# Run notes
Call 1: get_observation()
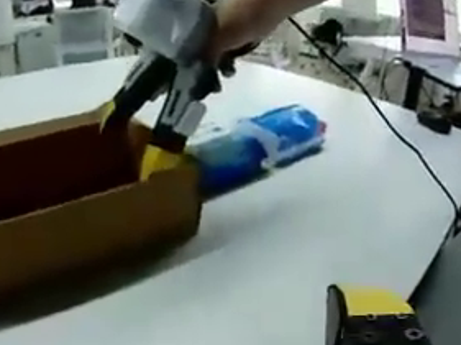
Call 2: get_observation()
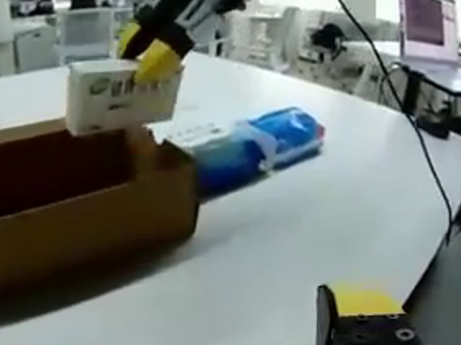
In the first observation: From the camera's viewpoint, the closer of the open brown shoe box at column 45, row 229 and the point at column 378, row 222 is the open brown shoe box at column 45, row 229.
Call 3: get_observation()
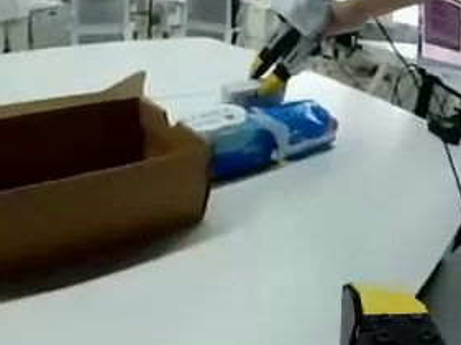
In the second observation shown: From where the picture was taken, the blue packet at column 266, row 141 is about 511 mm away.
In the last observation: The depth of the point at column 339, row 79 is 4182 mm.
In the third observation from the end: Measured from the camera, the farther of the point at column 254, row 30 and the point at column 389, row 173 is the point at column 389, row 173.
